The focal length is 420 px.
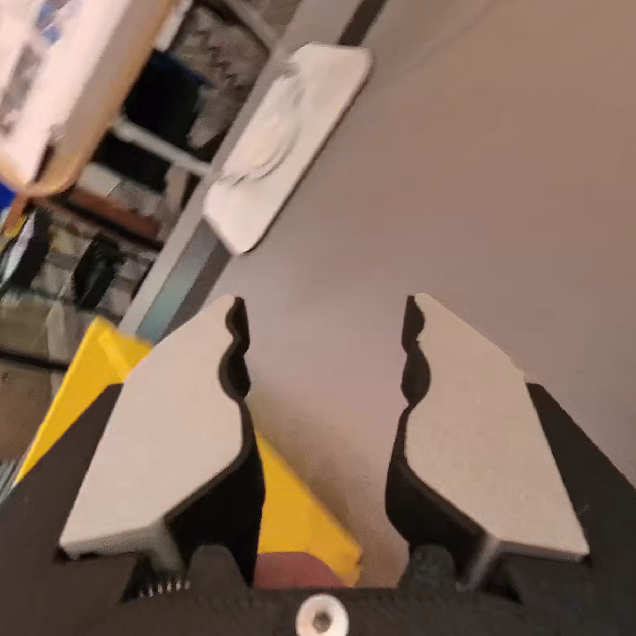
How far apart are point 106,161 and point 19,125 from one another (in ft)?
5.742

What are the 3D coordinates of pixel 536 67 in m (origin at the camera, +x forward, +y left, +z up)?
(0.262, -0.135, 0.153)

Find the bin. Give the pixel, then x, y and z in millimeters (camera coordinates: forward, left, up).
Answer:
(302,509), at (242, 9, -114)

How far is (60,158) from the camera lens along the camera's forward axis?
0.363 metres

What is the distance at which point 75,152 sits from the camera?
0.358 m

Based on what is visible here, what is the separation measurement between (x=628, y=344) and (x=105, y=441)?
203 millimetres

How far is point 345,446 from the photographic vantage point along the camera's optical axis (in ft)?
0.872

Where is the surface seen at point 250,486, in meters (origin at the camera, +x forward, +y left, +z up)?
(0.075, 0.012, -0.031)

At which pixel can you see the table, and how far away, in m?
[582, 159], 0.223 m

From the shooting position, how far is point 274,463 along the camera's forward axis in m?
0.280

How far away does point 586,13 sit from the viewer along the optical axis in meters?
0.251

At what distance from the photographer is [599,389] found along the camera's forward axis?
7.14 inches

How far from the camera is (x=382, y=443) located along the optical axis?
249 millimetres

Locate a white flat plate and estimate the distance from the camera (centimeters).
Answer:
(286, 148), 43.2 centimeters

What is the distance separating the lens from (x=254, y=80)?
247.3 cm
